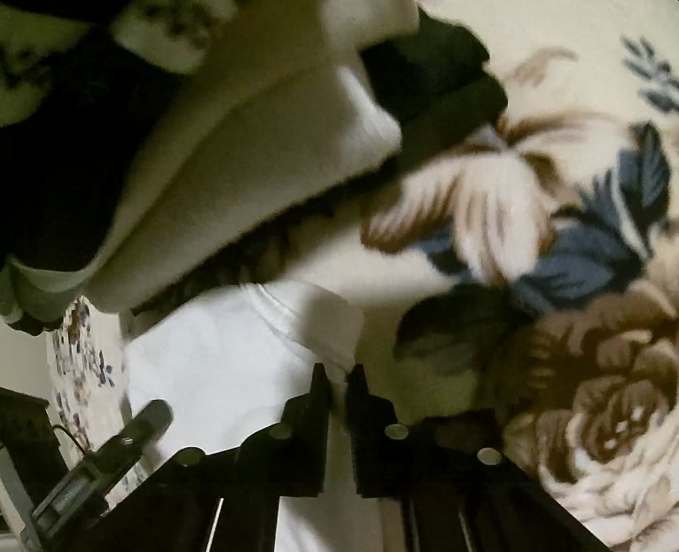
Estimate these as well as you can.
Camera-to-surface at 437,137 range?
(A) 0.179 meters
(B) 0.111 meters
Answer:
(A)
Who is nearer to the camera, the surface at 420,119 or the surface at 331,274?
(A) the surface at 420,119
(B) the surface at 331,274
Answer:
(A)
i need the depth for the surface at 434,261
(A) 0.103 meters
(B) 0.057 meters
(C) 0.184 meters
Answer:
(C)
the depth at the surface at 566,427?
(A) 0.181 meters
(B) 0.124 meters
Answer:
(B)
Tell me the distance between the camera and the surface at 550,86.
(A) 0.143 meters
(B) 0.085 meters
Answer:
(A)
depth from camera for the surface at 276,246
(A) 0.593 meters
(B) 0.252 meters
(C) 0.910 meters
(D) 0.387 meters
Answer:
(B)
